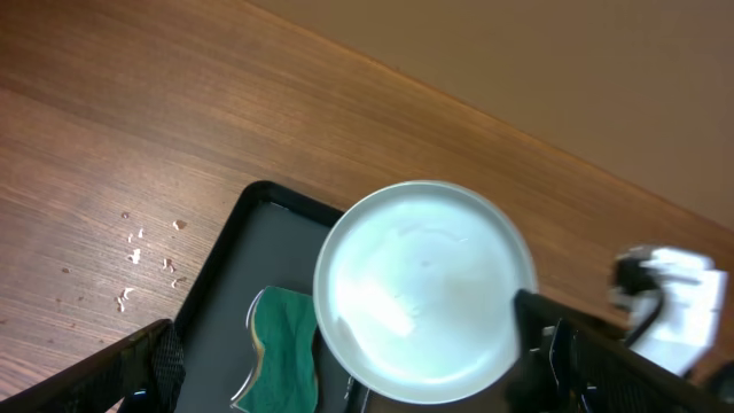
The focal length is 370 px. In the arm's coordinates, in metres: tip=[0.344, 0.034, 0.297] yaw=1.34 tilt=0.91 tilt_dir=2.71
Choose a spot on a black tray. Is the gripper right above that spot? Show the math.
Black tray: at (264, 256)
Spot straight below the gripper: (290, 364)
Error right in the image ~ -0.036 m
Error up in the image ~ 0.108 m
Image right, in the arm's axes = (cos(yaw), sin(yaw)) = (cos(1.34), sin(1.34)) = (0.229, 0.973)
Image up, in the arm's axes = (-sin(yaw), cos(yaw)) = (-0.973, 0.229)
Move = error right * image right + error up * image up = -0.036 * (0.229, 0.973) + 0.108 * (-0.973, 0.229) = (-0.113, -0.010) m
Target = tip + move = (0.344, 0.034) + (-0.113, -0.010) = (0.231, 0.024) m
Distance to move = sqrt((-0.113)**2 + (-0.010)**2) = 0.113 m
Lined up (within 0.02 m)? 0.113 >= 0.02, so no
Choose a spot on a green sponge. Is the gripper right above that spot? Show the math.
Green sponge: at (281, 390)
Spot straight below the gripper: (290, 364)
Error right in the image ~ -0.006 m
Error up in the image ~ -0.022 m
Image right, in the arm's axes = (cos(yaw), sin(yaw)) = (cos(1.34), sin(1.34)) = (0.229, 0.973)
Image up, in the arm's axes = (-sin(yaw), cos(yaw)) = (-0.973, 0.229)
Move = error right * image right + error up * image up = -0.006 * (0.229, 0.973) + (-0.022) * (-0.973, 0.229) = (0.020, -0.011) m
Target = tip + move = (0.344, 0.034) + (0.020, -0.011) = (0.364, 0.023) m
Distance to move = sqrt(0.020**2 + (-0.011)**2) = 0.023 m
Lined up (within 0.02 m)? 0.023 >= 0.02, so no
